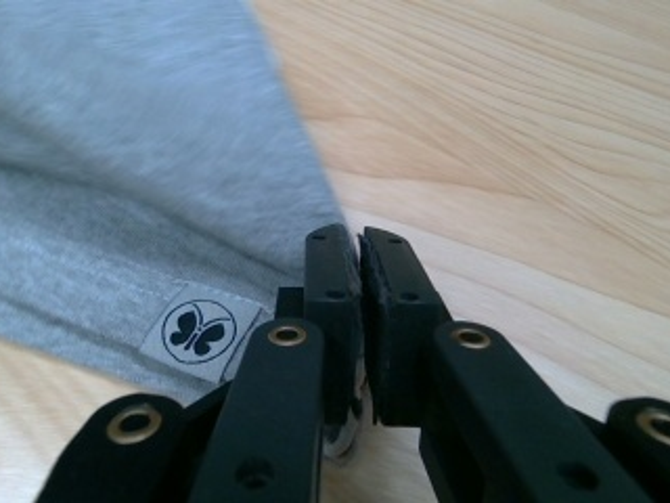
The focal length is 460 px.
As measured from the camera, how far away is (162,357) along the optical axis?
87 millimetres

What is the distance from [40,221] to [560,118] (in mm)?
154

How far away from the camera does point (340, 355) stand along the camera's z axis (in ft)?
0.25

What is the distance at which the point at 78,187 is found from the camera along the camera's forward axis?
0.335ft

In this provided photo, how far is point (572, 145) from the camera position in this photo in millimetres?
146

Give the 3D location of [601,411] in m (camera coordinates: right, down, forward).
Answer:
(0.059, 0.035, 0.103)

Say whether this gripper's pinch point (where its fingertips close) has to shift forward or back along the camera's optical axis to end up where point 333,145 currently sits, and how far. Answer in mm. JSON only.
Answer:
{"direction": "forward", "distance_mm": 27}

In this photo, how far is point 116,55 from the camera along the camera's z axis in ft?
0.43

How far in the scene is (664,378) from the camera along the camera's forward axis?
110 millimetres

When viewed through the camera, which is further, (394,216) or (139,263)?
(394,216)

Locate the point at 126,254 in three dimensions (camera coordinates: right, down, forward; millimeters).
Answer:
(-45, 1, 96)

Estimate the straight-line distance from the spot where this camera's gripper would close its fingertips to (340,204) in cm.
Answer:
2.1

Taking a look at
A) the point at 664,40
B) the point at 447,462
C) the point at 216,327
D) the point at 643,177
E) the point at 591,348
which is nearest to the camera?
the point at 447,462

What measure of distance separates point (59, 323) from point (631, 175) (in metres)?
0.16

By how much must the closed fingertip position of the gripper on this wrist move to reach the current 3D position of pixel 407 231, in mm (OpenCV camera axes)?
(16, -12, 13)

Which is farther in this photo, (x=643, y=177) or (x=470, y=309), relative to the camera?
(x=643, y=177)

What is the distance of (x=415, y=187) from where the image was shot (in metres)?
0.13

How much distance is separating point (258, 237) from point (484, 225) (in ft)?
0.21

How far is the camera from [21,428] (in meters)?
0.09

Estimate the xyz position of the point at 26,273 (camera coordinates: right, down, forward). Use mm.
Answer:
(-65, 5, 92)

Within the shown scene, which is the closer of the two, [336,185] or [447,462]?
[447,462]

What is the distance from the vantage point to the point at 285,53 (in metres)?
0.16

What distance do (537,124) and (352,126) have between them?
60mm

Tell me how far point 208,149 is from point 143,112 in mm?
23

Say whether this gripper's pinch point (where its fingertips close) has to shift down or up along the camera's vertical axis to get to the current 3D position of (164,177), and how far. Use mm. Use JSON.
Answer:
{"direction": "up", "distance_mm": 24}

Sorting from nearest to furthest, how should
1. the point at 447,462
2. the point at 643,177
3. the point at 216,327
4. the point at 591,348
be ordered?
1. the point at 447,462
2. the point at 216,327
3. the point at 591,348
4. the point at 643,177
